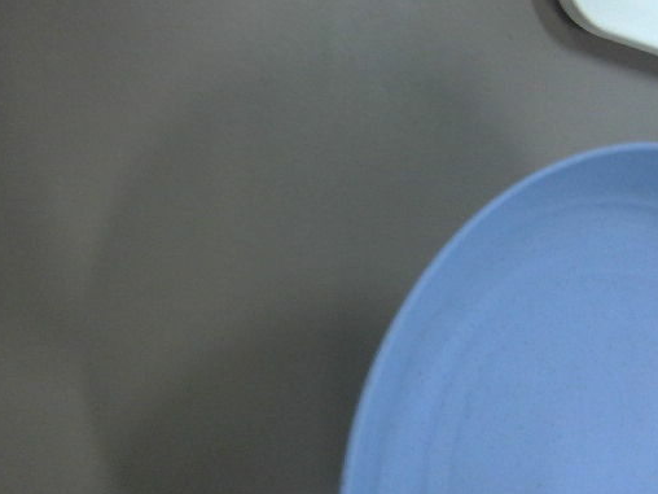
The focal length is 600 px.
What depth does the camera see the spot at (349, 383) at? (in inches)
9.9 inches.
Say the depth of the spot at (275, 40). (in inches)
9.5 inches.
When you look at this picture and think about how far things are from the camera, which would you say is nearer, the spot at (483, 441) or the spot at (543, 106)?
The spot at (483, 441).
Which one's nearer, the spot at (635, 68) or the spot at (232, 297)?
The spot at (232, 297).
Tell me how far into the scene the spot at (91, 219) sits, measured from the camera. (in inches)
8.2 inches.
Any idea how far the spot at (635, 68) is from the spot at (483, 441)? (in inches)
9.8 inches.
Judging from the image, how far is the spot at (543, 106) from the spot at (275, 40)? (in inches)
5.7 inches.
